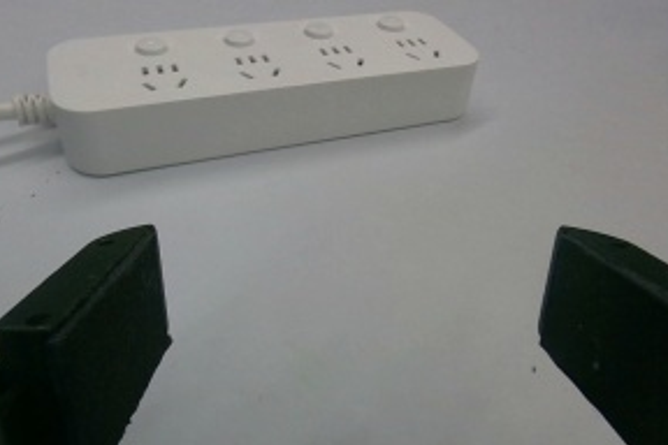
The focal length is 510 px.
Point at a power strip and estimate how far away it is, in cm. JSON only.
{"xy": [168, 98], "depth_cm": 20.7}
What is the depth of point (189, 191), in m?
0.218
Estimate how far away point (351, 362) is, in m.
0.165
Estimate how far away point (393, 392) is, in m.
0.159
